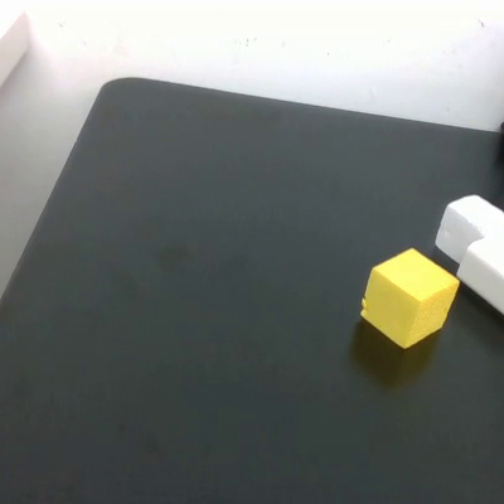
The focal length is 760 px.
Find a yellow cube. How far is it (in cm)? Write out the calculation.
Pixel: (408, 299)
Endpoints: (371, 273), (443, 322)
Span in pixels = sqrt((443 - 371)**2 + (322 - 273)**2) = 87 px
Real span ~ 5.3 cm
Depth = focal length * real span / span in pixels = 760 * 5.3 / 87 = 46.3 cm
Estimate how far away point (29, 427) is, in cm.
35.5
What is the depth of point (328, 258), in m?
0.495
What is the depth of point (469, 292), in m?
0.487
